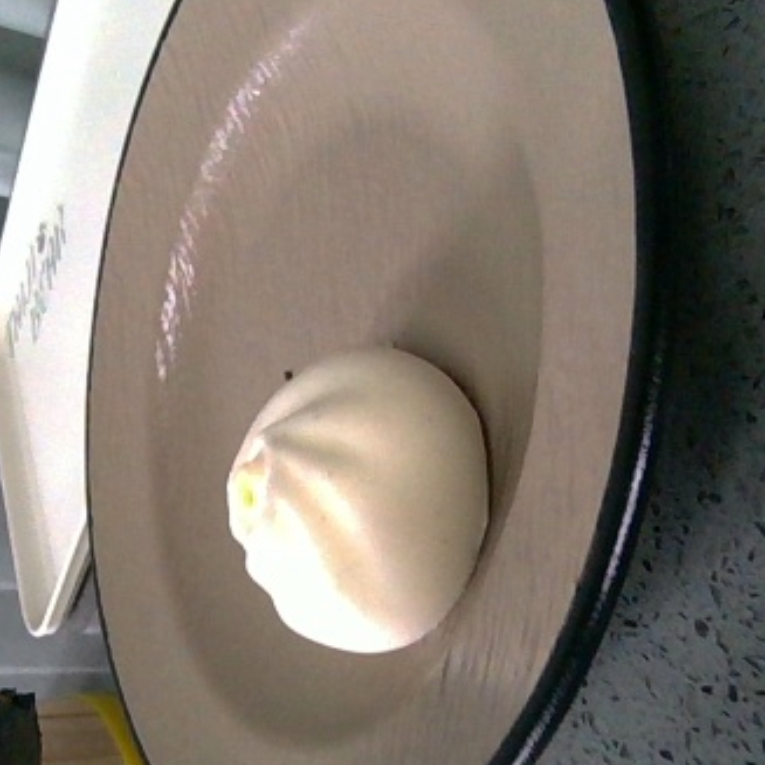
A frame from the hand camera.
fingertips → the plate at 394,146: 147 millimeters
